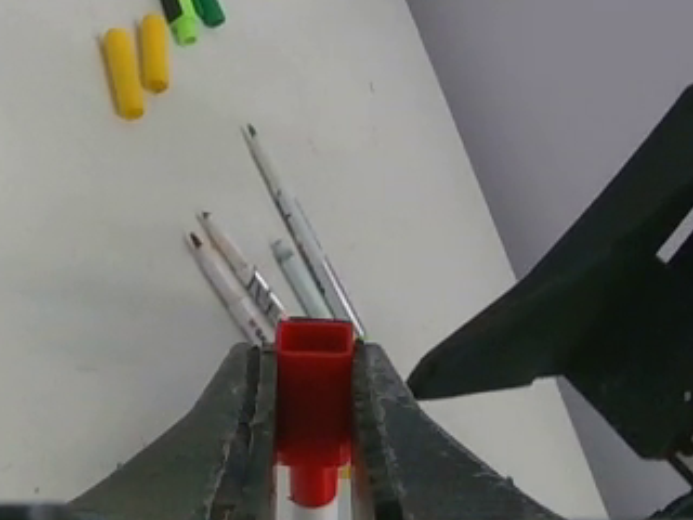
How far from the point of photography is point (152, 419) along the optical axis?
31.1 cm

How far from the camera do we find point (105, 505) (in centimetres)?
7.7

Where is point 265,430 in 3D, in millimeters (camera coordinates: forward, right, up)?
(103, -10, -21)

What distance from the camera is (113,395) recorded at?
299 millimetres

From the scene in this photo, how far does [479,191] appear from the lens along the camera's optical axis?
76.9cm

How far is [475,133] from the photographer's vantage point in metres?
0.836

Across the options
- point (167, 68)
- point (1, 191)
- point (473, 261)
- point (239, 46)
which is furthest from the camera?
point (473, 261)

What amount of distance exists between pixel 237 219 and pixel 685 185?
0.231 metres

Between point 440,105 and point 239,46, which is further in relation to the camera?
point 440,105

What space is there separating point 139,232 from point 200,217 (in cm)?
4.3

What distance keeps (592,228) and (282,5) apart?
0.390 m

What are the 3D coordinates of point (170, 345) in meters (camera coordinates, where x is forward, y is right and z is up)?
(0.336, -0.070, -0.034)

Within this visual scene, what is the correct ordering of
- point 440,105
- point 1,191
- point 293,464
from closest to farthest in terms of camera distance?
point 293,464, point 1,191, point 440,105

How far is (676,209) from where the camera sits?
0.242m

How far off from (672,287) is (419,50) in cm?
58.0

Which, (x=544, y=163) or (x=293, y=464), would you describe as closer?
(x=293, y=464)

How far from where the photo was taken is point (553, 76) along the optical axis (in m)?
0.804

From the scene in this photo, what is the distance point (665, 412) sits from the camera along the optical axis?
25.5 centimetres

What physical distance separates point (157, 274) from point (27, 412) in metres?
0.096

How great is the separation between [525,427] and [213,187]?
1.061 feet

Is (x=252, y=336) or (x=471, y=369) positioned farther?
(x=252, y=336)

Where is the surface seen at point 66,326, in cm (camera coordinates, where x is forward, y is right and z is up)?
(29.4, -9.8, -2.3)

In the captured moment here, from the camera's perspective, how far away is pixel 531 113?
811mm
